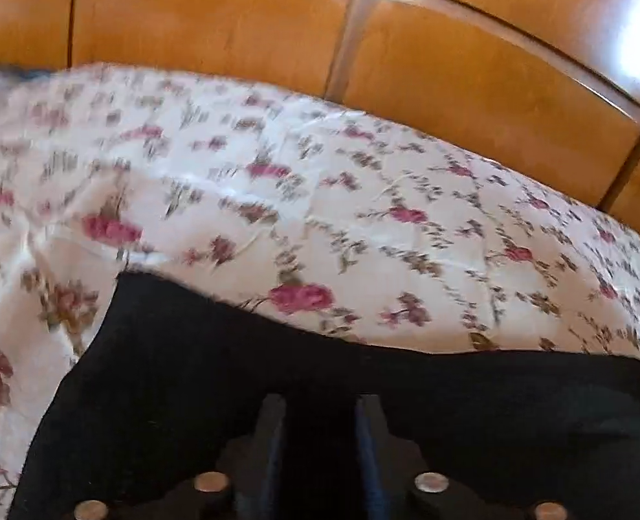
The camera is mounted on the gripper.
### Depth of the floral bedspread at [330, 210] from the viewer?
0.24 m

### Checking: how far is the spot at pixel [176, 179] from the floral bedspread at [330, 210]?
0.09 m

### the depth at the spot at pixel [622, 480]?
0.11 m

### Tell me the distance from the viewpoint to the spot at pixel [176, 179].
0.22 m

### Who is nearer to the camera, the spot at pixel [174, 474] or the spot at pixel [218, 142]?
The spot at pixel [174, 474]

